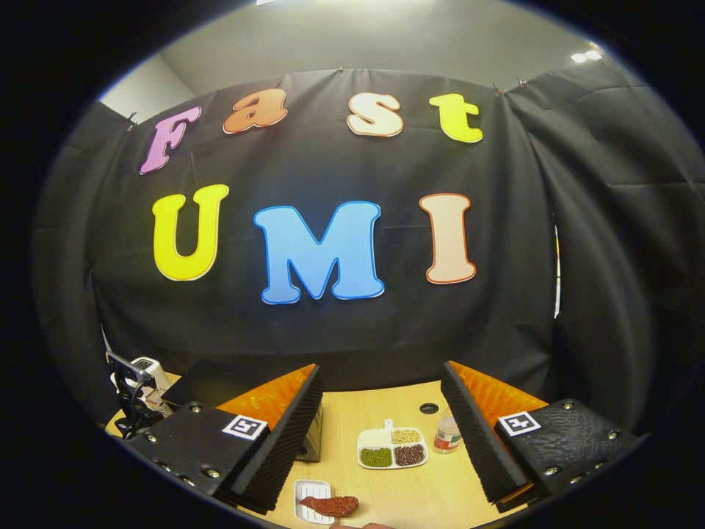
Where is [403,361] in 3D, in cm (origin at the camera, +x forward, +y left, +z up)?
(65.1, -15.0, -33.5)

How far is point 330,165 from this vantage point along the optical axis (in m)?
0.627

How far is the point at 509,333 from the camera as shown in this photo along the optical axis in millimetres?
625

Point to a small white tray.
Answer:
(308, 488)

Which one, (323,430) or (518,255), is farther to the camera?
(518,255)

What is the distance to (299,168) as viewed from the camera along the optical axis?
62.2 centimetres

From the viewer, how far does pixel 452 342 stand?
65.3cm

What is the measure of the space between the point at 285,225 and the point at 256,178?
0.194 metres

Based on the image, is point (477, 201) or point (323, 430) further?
point (477, 201)

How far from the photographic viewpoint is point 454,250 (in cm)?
64.4

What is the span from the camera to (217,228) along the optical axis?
60.1 cm

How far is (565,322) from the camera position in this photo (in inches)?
19.60

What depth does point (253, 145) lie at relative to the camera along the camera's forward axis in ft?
1.970

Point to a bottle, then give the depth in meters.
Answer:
[448, 435], 0.307 meters

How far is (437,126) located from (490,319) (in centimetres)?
76.9

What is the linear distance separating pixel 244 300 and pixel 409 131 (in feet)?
2.551

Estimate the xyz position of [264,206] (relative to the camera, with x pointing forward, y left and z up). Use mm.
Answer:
(619, 252, 187)

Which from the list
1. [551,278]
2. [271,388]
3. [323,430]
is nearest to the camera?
[271,388]

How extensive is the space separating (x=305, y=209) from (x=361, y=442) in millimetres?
692
